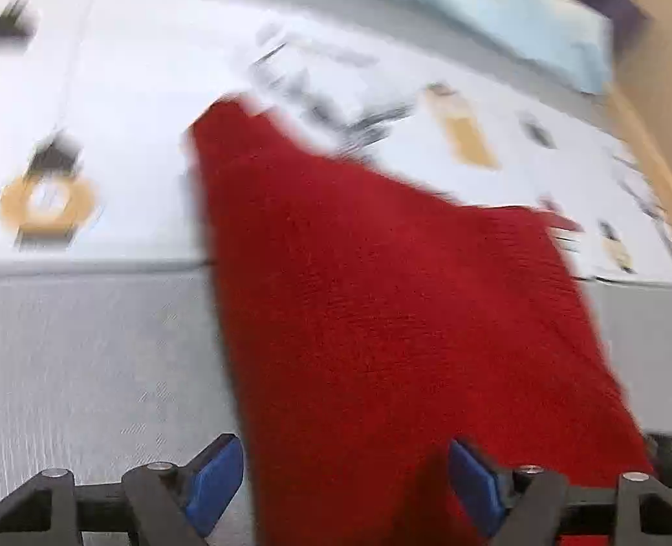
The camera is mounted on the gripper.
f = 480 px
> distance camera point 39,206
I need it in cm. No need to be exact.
roughly 23 cm
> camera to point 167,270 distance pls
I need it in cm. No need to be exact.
roughly 24 cm
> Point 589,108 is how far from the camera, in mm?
roughly 814 mm
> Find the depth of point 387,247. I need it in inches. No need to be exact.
roughly 8 in
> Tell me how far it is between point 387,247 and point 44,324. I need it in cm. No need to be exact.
roughly 16 cm
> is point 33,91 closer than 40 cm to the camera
yes
